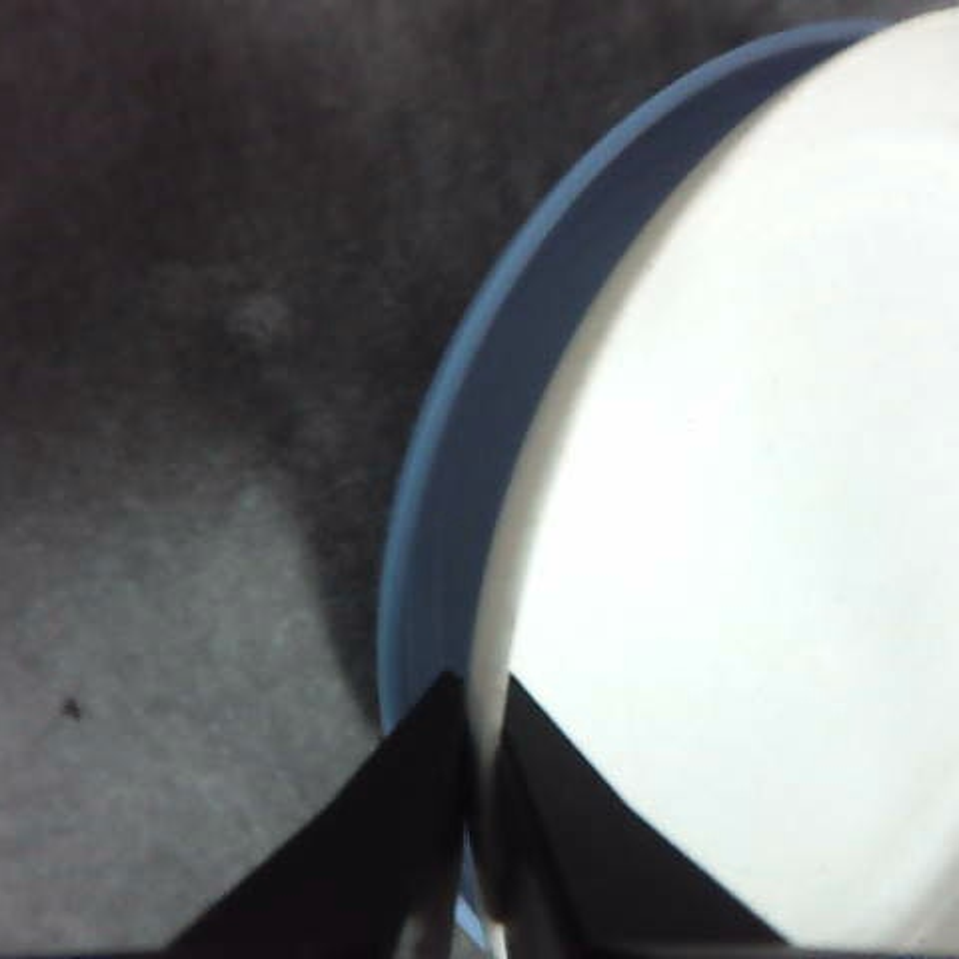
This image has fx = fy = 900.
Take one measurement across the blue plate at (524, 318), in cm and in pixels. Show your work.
Actual span: about 13.6 cm
Opposite edges: (377, 630), (753, 42)
Span in pixels = sqrt((753 - 377)^2 + (630 - 42)^2) = 698 px
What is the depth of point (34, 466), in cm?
13.8
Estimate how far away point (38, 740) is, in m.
0.147
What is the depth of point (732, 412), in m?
0.142
